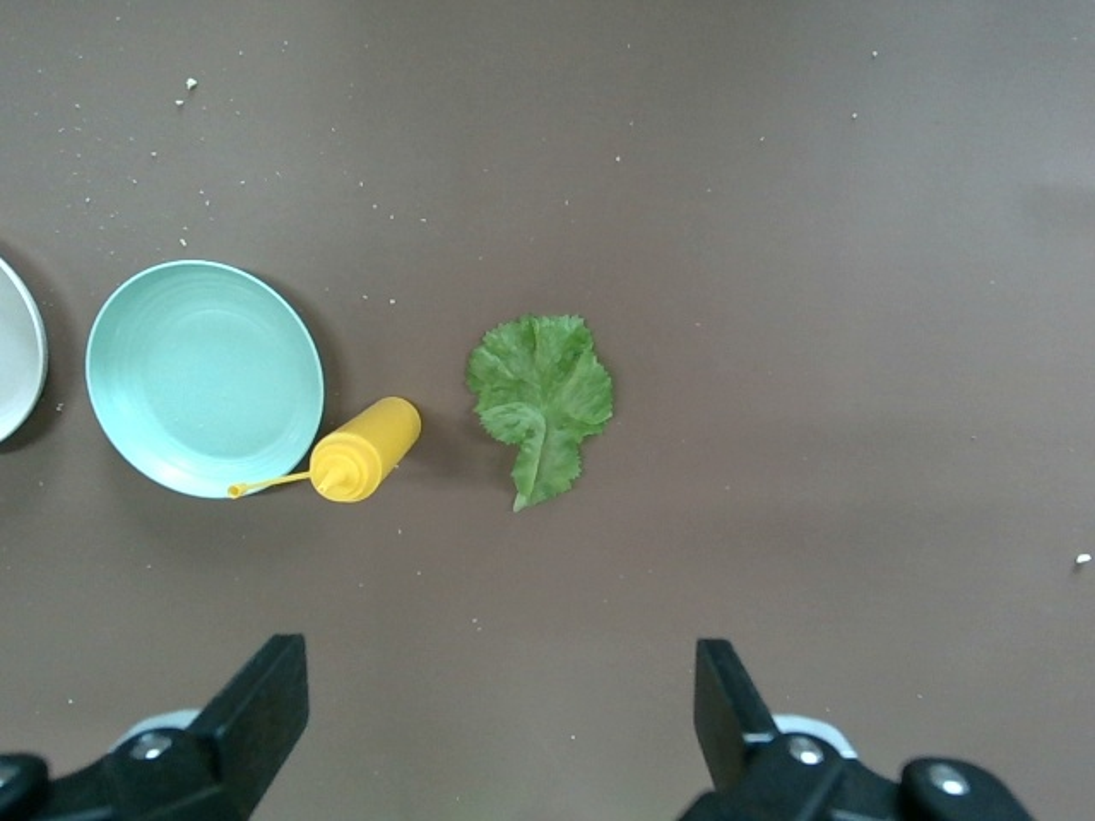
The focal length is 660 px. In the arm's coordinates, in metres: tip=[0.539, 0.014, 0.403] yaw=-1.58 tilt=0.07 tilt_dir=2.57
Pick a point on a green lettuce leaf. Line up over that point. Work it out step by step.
Green lettuce leaf: pixel (538, 380)
Going straight down, the gripper lands at: (551, 404)
Offset right in the image ~ -0.011 m
Offset up in the image ~ 0.019 m
Image right, in the arm's axes = (cos(yaw), sin(yaw)) = (cos(-1.58), sin(-1.58)) = (-0.009, -1.000)
Image up, in the arm's axes = (-sin(yaw), cos(yaw)) = (1.000, -0.009)
Move = offset right * image right + offset up * image up = -0.011 * (-0.009, -1.000) + 0.019 * (1.000, -0.009) = (0.019, 0.011) m
New position = tip + move = (0.539, 0.014) + (0.019, 0.011) = (0.558, 0.025) m
Length of the move = sqrt(0.019**2 + 0.011**2) = 0.022 m
Already lined up (within 0.02 m)? 0.022 >= 0.02, so no
